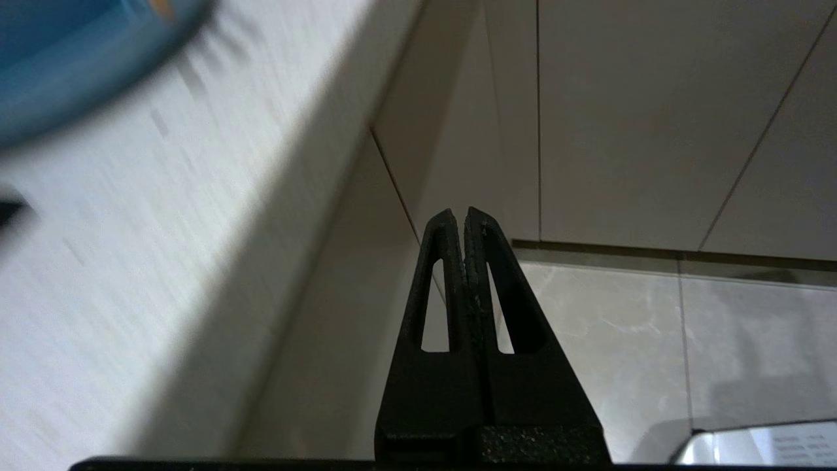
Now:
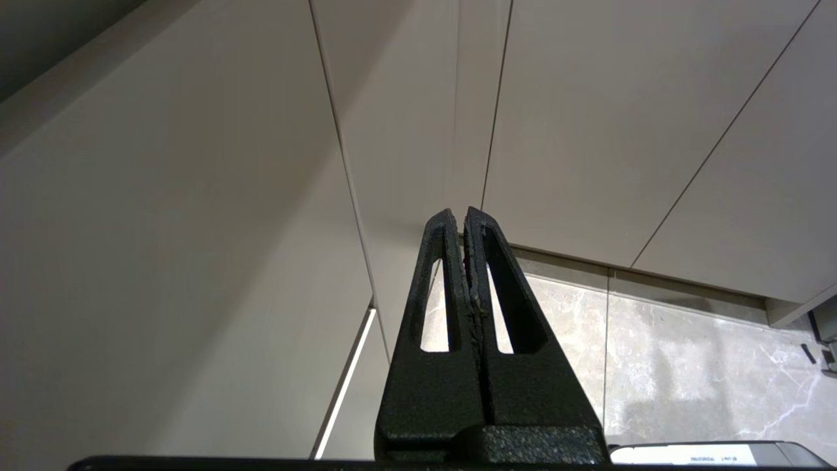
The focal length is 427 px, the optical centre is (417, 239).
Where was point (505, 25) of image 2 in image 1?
[533, 70]
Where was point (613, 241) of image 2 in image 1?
[676, 228]
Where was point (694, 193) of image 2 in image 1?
[751, 176]
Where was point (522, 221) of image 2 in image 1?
[579, 220]
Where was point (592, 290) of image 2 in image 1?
[662, 275]
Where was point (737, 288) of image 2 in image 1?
[823, 254]
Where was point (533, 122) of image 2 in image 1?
[575, 140]
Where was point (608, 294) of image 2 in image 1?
[680, 278]
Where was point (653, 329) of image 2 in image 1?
[732, 307]
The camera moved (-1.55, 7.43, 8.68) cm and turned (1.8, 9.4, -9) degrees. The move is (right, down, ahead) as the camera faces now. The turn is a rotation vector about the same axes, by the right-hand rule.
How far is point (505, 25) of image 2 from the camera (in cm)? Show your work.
Same point in image 1: (533, 70)
Lens distortion: small
Without the rotation = (533, 70) rotated by (-1.8, -9.4, 9) degrees = (482, 105)
Disparity in y = 105 - 25 = 80 px
Pixels from centre = 105 - 239 = -134 px
Depth = (focal length × move down - pixels from centre × move ahead) / disparity = (427 × 7.43 - (-134) × 8.68) / 80 = (3172.61 - (-1163.12)) / 80 = 4335.73 / 80 = 54.2 cm
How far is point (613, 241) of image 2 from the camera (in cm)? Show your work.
Same point in image 1: (676, 228)
Lens distortion: small
Without the rotation = (676, 228) rotated by (-1.8, -9.4, 9) degrees = (586, 274)
Disparity in y = 274 - 241 = 33 px
Pixels from centre = 274 - 239 = 35 px
Depth = (focal length × move down - pixels from centre × move ahead) / disparity = (427 × 7.43 - 35 × 8.68) / 33 = (3172.61 - 303.8) / 33 = 2868.81 / 33 = 86.9 cm
